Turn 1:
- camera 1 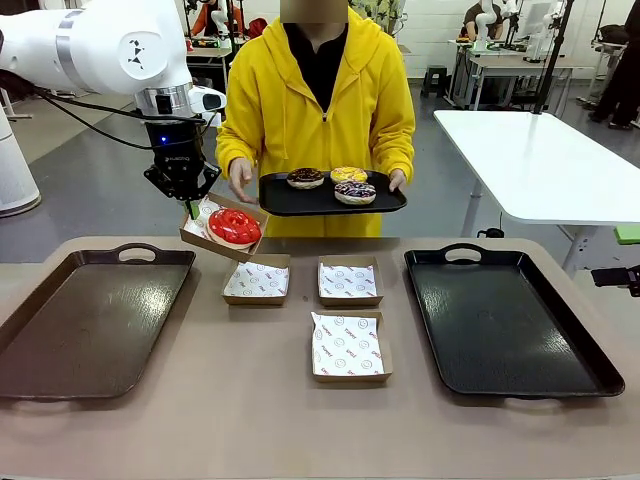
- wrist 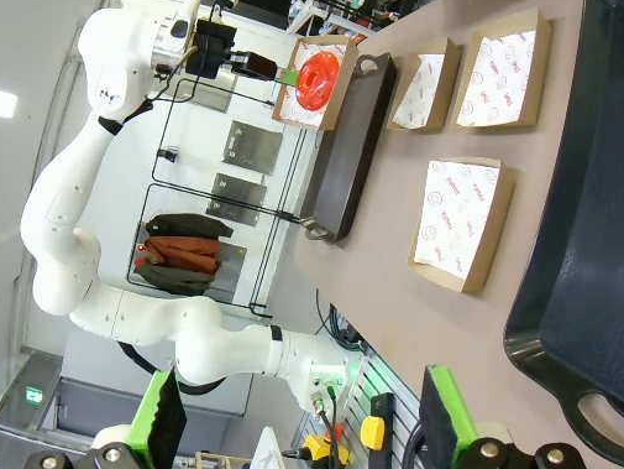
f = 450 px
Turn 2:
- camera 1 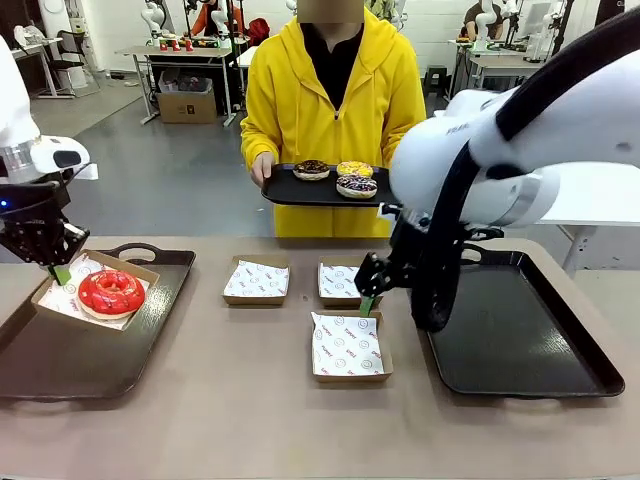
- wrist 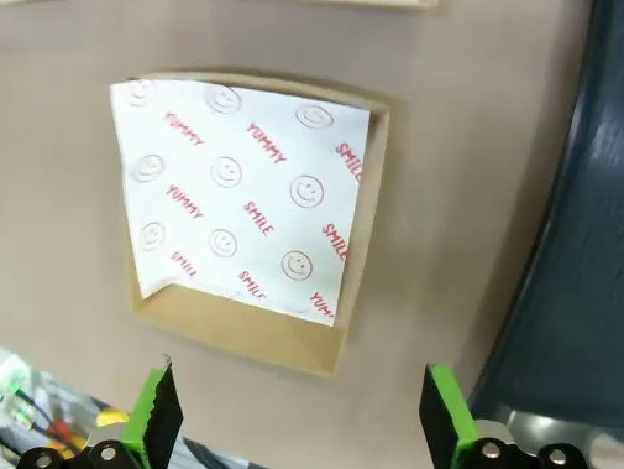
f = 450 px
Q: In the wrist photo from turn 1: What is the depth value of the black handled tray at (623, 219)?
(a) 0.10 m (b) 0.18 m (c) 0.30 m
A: c
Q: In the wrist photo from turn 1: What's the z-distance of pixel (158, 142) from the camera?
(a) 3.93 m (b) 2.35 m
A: a
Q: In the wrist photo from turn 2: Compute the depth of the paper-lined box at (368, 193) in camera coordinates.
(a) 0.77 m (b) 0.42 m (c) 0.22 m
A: c
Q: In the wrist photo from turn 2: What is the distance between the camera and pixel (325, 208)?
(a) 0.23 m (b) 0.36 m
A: a
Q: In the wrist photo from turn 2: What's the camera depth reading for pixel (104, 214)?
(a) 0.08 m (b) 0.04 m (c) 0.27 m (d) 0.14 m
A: c
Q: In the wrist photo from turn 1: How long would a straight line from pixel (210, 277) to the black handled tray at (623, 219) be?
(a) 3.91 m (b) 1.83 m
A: a
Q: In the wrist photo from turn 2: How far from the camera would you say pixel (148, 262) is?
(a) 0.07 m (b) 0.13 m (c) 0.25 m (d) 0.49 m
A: c
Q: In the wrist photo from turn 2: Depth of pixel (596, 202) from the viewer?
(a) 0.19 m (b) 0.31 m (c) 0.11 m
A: a
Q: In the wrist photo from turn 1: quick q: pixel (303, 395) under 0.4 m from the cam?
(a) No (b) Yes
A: a
